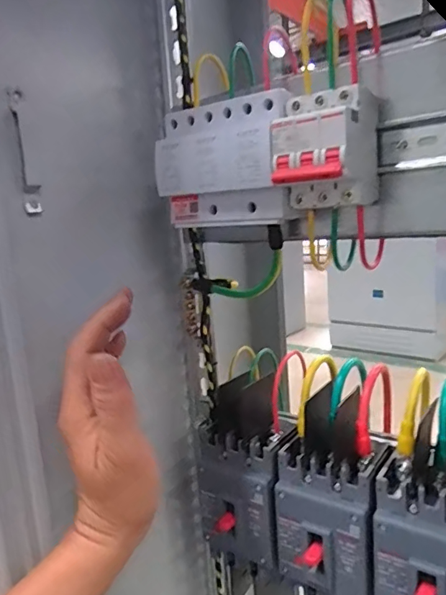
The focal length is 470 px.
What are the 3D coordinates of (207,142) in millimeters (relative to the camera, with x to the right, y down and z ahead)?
(-12, -119, 362)

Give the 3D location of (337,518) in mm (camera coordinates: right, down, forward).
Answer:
(86, 167, 355)

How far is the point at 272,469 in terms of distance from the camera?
39.3 centimetres

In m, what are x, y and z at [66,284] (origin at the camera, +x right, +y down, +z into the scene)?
(-0.134, -0.011, 0.404)

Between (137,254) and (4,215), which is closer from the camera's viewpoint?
(4,215)

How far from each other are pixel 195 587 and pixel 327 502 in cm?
28.2

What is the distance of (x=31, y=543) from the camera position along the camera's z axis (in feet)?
1.139

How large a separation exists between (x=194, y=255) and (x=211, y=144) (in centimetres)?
13.1

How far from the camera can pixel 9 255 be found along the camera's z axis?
0.339m

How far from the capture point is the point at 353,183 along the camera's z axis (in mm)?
322

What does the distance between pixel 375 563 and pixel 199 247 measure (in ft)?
0.991

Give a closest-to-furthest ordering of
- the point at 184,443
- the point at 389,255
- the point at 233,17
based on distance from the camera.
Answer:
1. the point at 184,443
2. the point at 233,17
3. the point at 389,255

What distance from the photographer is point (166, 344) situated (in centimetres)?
50.7

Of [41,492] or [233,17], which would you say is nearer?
[41,492]

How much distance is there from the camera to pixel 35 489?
0.352 metres

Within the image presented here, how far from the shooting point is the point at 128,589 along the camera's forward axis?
44.1 centimetres

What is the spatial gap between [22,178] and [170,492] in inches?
13.61

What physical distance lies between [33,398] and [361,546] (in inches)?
10.54

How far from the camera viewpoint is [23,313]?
35.4 cm

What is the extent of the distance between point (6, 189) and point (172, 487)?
0.340 metres

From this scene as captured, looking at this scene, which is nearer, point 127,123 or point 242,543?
point 242,543

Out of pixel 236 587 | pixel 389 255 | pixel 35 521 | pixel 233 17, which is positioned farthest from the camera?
pixel 389 255

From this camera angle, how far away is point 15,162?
0.333 m
